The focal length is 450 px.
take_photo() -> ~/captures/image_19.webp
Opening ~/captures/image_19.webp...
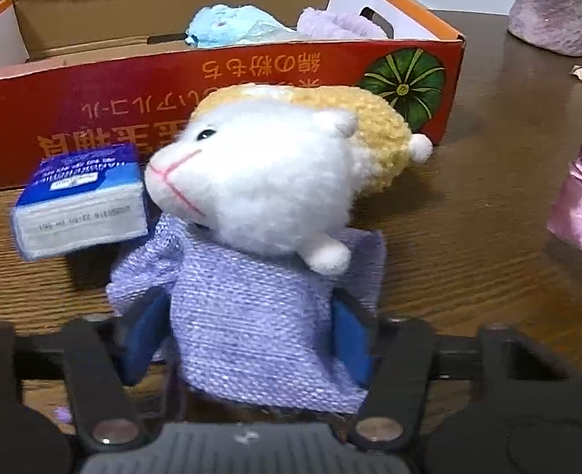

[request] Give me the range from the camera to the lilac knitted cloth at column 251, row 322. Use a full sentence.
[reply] Relative to the camera, the lilac knitted cloth at column 251, row 322 sits at a depth of 127 millimeters.
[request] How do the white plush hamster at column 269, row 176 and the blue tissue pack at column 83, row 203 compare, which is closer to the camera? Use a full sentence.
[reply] In this photo, of the white plush hamster at column 269, row 176 and the blue tissue pack at column 83, row 203, the one closer to the camera is the white plush hamster.
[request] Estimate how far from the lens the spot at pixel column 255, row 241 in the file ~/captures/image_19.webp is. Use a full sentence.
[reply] The spot at pixel column 255, row 241 in the file ~/captures/image_19.webp lies at roughly 127 millimeters from the camera.
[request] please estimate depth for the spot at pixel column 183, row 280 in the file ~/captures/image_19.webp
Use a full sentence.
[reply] The spot at pixel column 183, row 280 in the file ~/captures/image_19.webp is at a depth of 132 millimeters.
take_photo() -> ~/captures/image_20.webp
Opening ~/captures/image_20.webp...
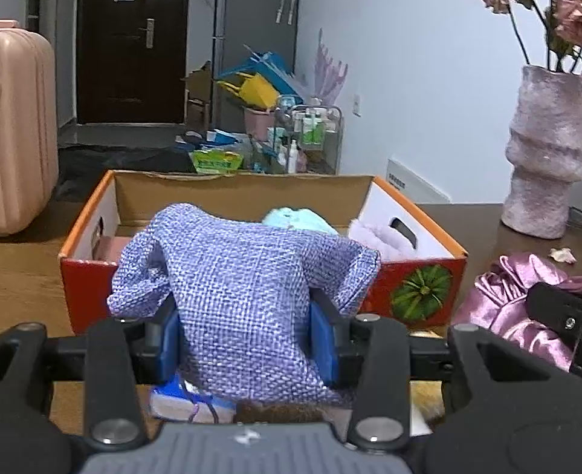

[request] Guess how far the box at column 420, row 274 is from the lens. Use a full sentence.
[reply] In camera coordinates, the box at column 420, row 274 has a depth of 359 millimeters.
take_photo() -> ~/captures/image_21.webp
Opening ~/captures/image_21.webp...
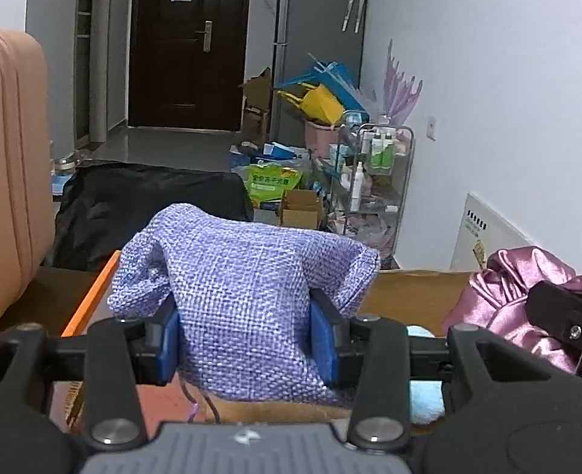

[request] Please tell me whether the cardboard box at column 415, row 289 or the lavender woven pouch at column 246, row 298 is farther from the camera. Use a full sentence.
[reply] In this photo, of the cardboard box at column 415, row 289 and the lavender woven pouch at column 246, row 298, the more distant one is the cardboard box.
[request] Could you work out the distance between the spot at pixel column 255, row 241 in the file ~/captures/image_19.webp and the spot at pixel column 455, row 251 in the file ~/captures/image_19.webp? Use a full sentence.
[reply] distance from the spot at pixel column 255, row 241 in the file ~/captures/image_19.webp to the spot at pixel column 455, row 251 in the file ~/captures/image_19.webp is roughly 119 millimeters
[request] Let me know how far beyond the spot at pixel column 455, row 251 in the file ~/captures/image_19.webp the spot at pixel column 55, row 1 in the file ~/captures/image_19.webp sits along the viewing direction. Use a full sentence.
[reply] Behind the spot at pixel column 455, row 251 in the file ~/captures/image_19.webp, at a greater camera distance, sits the spot at pixel column 55, row 1 in the file ~/captures/image_19.webp, by 131 millimeters.
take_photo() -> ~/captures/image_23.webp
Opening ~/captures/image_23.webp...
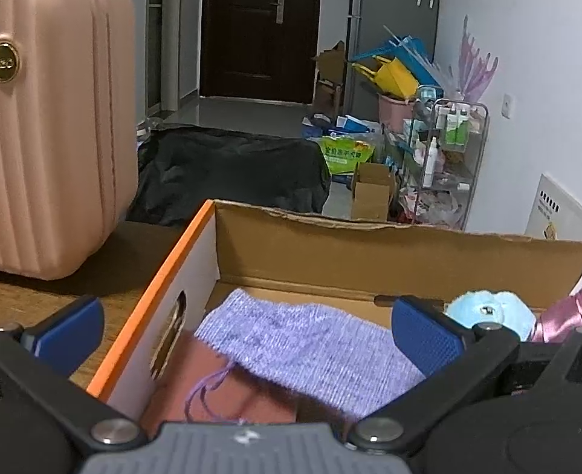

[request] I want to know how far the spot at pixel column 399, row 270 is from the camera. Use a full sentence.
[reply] The image puts the spot at pixel column 399, row 270 at a depth of 341 millimeters.
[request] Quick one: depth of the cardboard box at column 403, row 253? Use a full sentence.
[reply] The camera sees the cardboard box at column 403, row 253 at a depth of 334 millimeters.
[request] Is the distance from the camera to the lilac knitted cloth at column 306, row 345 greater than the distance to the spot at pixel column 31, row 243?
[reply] no
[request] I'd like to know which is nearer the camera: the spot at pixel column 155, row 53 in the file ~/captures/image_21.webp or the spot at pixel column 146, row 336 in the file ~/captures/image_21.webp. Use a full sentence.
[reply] Of the spot at pixel column 155, row 53 in the file ~/captures/image_21.webp and the spot at pixel column 146, row 336 in the file ~/captures/image_21.webp, nearest the camera position is the spot at pixel column 146, row 336 in the file ~/captures/image_21.webp.
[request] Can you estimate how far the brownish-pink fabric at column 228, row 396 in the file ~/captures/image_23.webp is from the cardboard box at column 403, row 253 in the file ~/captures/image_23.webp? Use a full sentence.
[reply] The distance of the cardboard box at column 403, row 253 in the file ~/captures/image_23.webp from the brownish-pink fabric at column 228, row 396 in the file ~/captures/image_23.webp is about 179 millimeters.
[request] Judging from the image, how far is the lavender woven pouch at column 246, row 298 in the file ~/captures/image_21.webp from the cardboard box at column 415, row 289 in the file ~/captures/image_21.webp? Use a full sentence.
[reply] The direct distance between the lavender woven pouch at column 246, row 298 in the file ~/captures/image_21.webp and the cardboard box at column 415, row 289 in the file ~/captures/image_21.webp works out to 255 millimeters.
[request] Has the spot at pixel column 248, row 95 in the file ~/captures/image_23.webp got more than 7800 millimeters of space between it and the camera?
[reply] no
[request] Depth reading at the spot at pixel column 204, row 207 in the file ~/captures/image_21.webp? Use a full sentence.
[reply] From the lens, the spot at pixel column 204, row 207 in the file ~/captures/image_21.webp is about 1076 millimeters away.
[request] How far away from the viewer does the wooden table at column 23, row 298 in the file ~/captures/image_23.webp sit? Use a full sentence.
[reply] Seen from the camera, the wooden table at column 23, row 298 in the file ~/captures/image_23.webp lies at a depth of 301 millimeters.
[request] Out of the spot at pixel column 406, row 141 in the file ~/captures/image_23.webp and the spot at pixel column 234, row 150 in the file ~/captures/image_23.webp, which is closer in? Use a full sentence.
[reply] Measured from the camera, the closer of the spot at pixel column 406, row 141 in the file ~/captures/image_23.webp and the spot at pixel column 234, row 150 in the file ~/captures/image_23.webp is the spot at pixel column 234, row 150 in the file ~/captures/image_23.webp.
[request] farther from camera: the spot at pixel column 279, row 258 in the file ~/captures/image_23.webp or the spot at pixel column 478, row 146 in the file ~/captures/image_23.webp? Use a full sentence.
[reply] Of the spot at pixel column 279, row 258 in the file ~/captures/image_23.webp and the spot at pixel column 478, row 146 in the file ~/captures/image_23.webp, the one sitting further away is the spot at pixel column 478, row 146 in the file ~/captures/image_23.webp.
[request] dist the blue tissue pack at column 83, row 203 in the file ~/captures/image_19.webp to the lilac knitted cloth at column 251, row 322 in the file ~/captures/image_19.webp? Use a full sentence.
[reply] The segment joining the blue tissue pack at column 83, row 203 in the file ~/captures/image_19.webp and the lilac knitted cloth at column 251, row 322 in the file ~/captures/image_19.webp has a length of 79 millimeters.
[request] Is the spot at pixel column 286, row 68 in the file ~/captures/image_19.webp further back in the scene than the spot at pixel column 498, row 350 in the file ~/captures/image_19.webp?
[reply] yes
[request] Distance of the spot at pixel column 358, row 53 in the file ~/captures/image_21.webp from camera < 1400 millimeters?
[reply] no
